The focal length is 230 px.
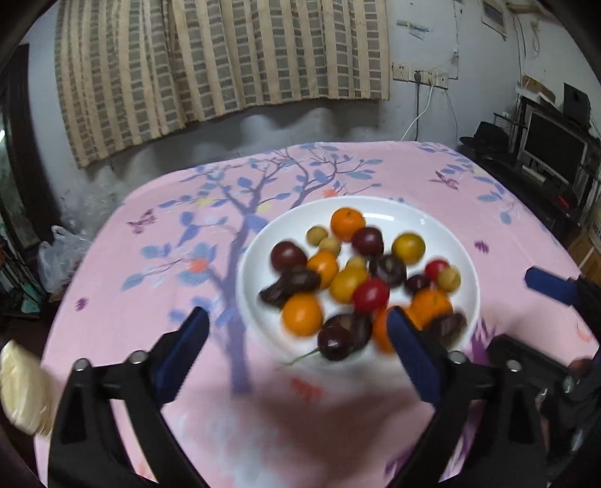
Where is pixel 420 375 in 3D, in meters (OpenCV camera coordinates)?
(0.048, 0.050, 0.071)

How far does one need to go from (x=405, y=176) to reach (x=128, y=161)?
1.095 m

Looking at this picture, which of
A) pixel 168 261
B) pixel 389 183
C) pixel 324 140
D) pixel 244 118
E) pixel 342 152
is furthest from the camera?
pixel 324 140

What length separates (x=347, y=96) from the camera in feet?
2.228

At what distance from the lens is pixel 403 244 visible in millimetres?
231

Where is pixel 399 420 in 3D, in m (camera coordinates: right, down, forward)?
(0.083, 0.140, 0.134)

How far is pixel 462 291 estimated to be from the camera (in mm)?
194

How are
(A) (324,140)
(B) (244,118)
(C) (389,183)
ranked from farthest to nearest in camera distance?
(A) (324,140) → (B) (244,118) → (C) (389,183)

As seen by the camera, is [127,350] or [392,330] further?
[127,350]

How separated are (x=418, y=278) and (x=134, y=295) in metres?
0.339

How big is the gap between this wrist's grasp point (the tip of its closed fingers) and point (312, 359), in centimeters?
7.7

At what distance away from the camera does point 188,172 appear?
0.501 metres

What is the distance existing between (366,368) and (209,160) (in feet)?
3.198

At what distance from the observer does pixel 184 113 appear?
0.638m

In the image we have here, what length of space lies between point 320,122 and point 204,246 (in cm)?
80.4

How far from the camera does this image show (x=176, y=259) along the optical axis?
293 millimetres

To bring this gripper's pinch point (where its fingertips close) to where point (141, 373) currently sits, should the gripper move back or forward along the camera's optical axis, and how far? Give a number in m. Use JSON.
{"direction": "back", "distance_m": 0.073}

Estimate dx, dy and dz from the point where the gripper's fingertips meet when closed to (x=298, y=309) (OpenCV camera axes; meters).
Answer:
(0.001, 0.016, 0.054)

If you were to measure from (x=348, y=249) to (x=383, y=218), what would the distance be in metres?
0.072

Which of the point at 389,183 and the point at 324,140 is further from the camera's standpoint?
the point at 324,140

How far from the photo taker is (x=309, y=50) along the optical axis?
637 mm

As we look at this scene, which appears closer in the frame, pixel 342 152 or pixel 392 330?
pixel 392 330

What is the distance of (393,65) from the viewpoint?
2.328 feet

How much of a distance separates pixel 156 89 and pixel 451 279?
0.882 metres

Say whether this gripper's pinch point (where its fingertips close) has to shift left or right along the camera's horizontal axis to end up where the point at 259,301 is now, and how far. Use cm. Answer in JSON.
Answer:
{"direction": "left", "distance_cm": 3.5}

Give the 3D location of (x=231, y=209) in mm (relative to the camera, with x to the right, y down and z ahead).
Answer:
(-107, -61, 361)

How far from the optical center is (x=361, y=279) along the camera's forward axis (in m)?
0.202
